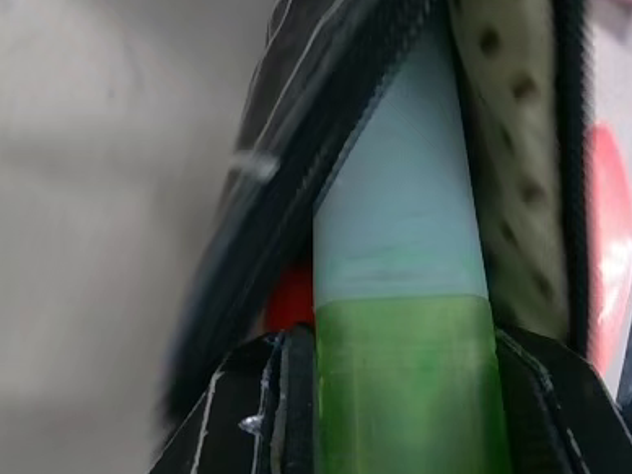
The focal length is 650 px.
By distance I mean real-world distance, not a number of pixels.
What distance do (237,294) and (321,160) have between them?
0.86 inches

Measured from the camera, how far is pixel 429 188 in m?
0.10

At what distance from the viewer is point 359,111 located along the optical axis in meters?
0.08

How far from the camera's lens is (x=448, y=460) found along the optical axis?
8.2 centimetres

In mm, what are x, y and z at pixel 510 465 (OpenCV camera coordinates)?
(25, 30, 81)

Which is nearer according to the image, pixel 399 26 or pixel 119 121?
pixel 399 26

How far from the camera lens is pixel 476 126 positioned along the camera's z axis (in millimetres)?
100

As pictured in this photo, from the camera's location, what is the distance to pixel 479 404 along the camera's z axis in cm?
8.5

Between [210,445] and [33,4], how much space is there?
0.15m

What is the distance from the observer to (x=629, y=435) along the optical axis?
68 mm

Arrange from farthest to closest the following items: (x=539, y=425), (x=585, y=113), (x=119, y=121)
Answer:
(x=119, y=121) > (x=585, y=113) > (x=539, y=425)

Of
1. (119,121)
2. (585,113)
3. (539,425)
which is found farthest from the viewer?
(119,121)

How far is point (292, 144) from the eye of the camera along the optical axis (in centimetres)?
8.2

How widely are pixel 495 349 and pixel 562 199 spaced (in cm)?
2.6

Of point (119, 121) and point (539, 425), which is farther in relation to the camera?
point (119, 121)

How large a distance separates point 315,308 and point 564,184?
0.04 meters

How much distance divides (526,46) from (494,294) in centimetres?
4.0

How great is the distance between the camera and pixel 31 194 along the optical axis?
0.552 feet

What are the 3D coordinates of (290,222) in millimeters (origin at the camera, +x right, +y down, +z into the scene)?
(-3, -2, 87)

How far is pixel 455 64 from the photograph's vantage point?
10.0cm

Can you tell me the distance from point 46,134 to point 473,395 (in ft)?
0.45

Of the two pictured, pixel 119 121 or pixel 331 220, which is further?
pixel 119 121

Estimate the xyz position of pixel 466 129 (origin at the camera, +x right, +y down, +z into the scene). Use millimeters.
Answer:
(23, -16, 100)
